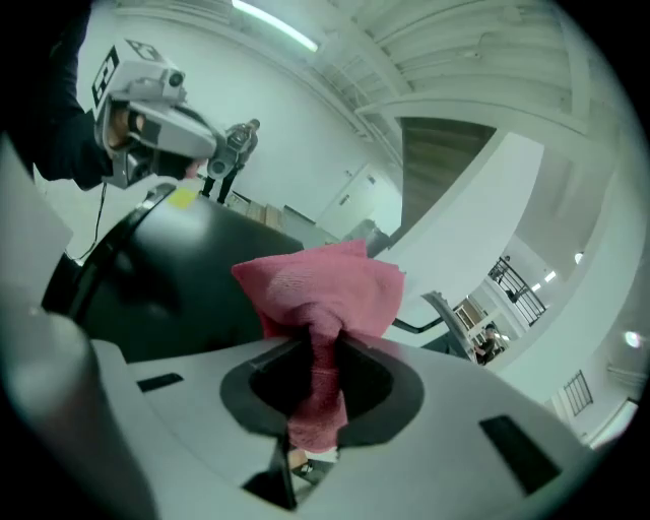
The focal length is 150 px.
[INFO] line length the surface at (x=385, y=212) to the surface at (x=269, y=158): 333 cm
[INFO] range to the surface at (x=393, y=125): 171 cm
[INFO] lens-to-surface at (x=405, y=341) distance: 94 cm
